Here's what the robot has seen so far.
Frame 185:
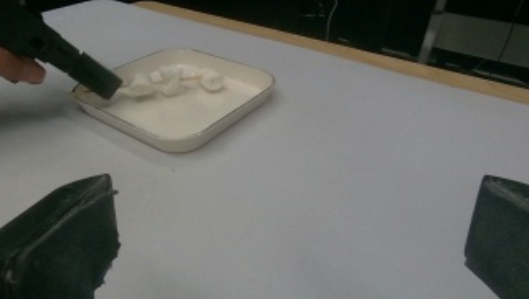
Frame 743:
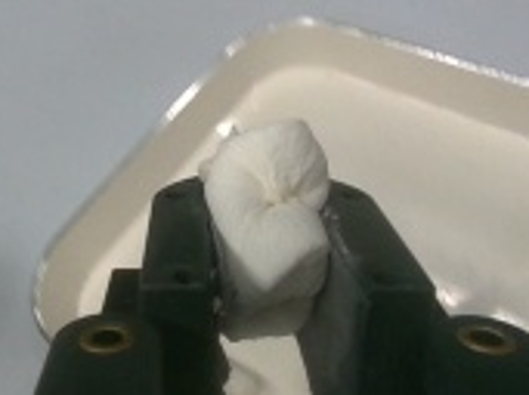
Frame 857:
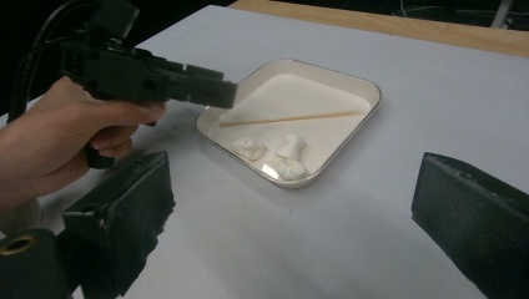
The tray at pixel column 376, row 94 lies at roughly 26.3cm from the camera.
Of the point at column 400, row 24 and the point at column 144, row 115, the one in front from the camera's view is the point at column 144, row 115.
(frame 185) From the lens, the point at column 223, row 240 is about 21.3cm away.
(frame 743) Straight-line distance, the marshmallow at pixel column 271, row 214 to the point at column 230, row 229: 0.6cm.
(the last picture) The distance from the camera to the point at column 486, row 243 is 6.6cm.
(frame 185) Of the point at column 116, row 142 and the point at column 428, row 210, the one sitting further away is the point at column 116, row 142.
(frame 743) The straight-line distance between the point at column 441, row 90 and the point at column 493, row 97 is 1.8cm.
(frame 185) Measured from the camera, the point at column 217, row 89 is 37.1cm away.
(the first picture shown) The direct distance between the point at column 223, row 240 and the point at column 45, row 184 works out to 13.8cm.
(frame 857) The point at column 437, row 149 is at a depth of 22.4cm.
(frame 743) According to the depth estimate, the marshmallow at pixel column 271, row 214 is 9.6cm from the camera.
